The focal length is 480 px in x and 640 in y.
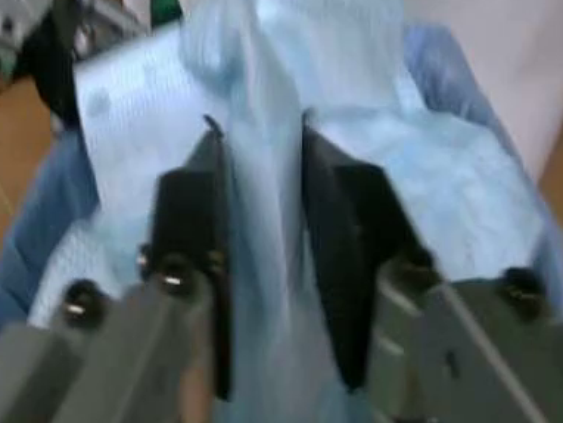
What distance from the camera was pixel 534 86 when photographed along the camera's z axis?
497 millimetres

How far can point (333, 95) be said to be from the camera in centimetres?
14.9

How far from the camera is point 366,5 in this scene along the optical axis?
0.156 meters

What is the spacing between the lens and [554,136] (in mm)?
615

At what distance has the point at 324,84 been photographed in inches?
5.80

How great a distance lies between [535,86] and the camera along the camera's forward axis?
498 millimetres

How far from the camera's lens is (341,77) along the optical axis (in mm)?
150

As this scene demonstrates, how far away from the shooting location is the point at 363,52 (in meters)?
0.155
